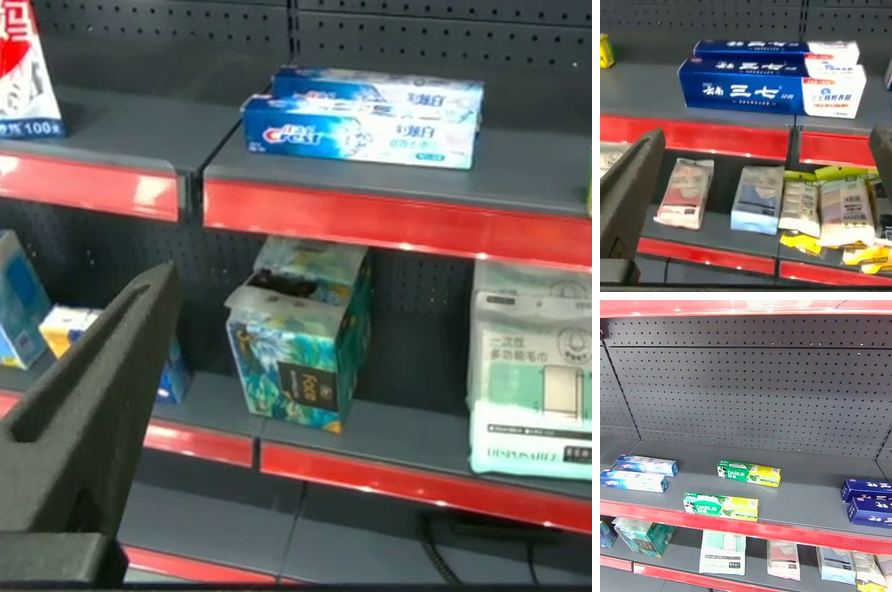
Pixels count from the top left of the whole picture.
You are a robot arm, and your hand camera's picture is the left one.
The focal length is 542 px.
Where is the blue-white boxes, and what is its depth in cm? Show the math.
Location: (360, 120)
Edges: (244, 121), (473, 140)
Span in pixels = sqrt((473 - 244)^2 + (140 - 121)^2) = 230 px
Physical span: about 19.5 cm
Distance from the camera = focal length * physical span / span in pixels = 542 * 19.5 / 230 = 46.0 cm
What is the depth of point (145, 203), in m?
0.46
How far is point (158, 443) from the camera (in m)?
0.72
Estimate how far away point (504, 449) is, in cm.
67.4
